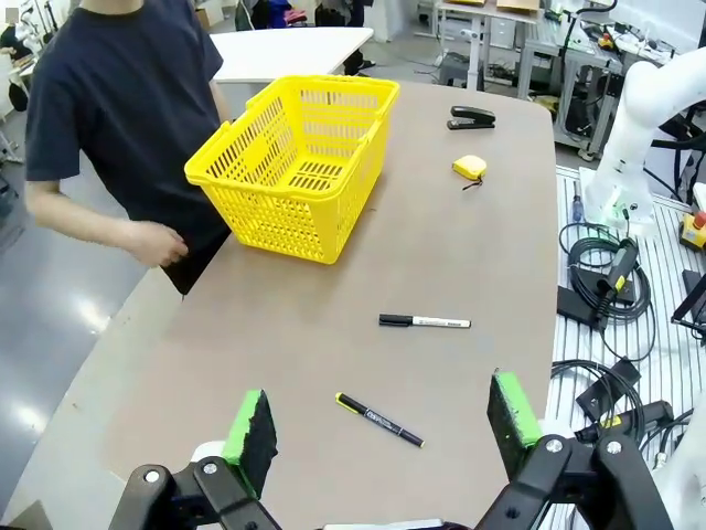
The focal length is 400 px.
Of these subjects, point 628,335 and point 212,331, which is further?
point 628,335

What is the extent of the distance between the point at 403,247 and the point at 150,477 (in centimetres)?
62.3

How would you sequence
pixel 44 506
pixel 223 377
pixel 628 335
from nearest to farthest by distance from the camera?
pixel 223 377, pixel 628 335, pixel 44 506

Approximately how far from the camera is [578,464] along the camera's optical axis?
0.084 meters

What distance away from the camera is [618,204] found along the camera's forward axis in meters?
0.846

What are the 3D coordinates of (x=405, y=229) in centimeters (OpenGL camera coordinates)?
(9.9, 7.1, -71.3)

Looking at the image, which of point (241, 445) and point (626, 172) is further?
point (626, 172)

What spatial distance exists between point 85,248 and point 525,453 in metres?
2.679

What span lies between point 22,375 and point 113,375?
2.250 feet

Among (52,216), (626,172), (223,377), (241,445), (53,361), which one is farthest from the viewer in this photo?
(53,361)

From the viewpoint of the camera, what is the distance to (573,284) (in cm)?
77.0

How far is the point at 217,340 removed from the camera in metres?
0.592

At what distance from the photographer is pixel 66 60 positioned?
484 millimetres

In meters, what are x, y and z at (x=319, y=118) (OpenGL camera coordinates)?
(-0.065, 0.310, -0.787)

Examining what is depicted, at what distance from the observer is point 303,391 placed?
0.532 metres

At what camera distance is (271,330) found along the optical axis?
0.598 meters

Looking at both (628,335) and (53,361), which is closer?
(628,335)

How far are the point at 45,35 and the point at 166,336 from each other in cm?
454.8

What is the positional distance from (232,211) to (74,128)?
13.88 inches

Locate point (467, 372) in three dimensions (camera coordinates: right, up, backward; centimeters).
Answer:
(16.4, -14.6, -53.2)

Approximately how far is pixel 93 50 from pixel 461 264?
29.24 inches

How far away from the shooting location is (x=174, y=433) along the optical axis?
49.9 cm

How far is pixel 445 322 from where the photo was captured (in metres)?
0.579
